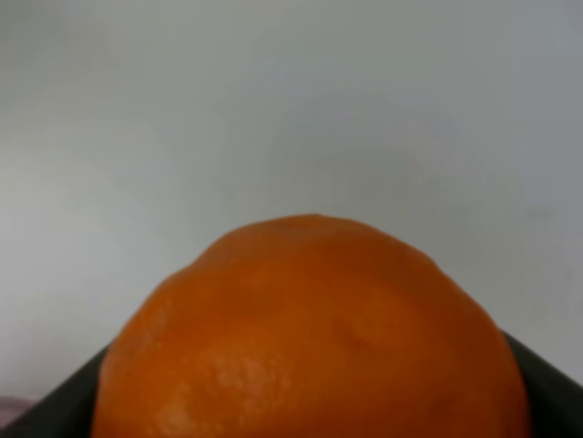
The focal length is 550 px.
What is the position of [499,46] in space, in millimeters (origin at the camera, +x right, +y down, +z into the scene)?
(73, -61, 194)

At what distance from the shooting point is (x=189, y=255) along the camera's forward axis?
7.83 inches

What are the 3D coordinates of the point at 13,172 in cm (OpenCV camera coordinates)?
(-9.5, -1.8, 19.0)

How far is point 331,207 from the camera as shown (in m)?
0.200

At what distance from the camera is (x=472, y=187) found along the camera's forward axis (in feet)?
0.664

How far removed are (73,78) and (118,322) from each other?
3.43 inches

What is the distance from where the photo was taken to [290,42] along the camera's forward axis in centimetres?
18.7

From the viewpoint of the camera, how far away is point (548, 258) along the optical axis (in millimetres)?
211

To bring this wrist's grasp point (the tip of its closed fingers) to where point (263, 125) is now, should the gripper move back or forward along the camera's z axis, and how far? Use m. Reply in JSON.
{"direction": "forward", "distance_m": 0.073}

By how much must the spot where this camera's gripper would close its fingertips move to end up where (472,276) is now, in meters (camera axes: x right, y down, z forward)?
(0.064, -0.010, 0.089)

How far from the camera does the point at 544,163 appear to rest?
0.204 m

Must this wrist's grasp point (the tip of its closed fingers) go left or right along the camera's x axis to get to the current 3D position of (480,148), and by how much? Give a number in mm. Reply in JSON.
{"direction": "right", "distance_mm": 64}

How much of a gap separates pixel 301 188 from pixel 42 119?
0.091 m

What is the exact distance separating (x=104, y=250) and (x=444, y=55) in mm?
138

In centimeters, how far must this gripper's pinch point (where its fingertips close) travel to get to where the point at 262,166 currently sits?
9.2

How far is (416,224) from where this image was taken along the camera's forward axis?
203mm

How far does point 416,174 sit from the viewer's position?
0.200 meters

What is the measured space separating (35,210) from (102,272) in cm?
3.1

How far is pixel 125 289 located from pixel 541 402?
144 mm

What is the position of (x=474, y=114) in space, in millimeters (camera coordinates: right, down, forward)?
(66, -39, 197)

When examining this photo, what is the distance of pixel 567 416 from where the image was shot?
97 mm

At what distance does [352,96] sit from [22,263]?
13.1 cm
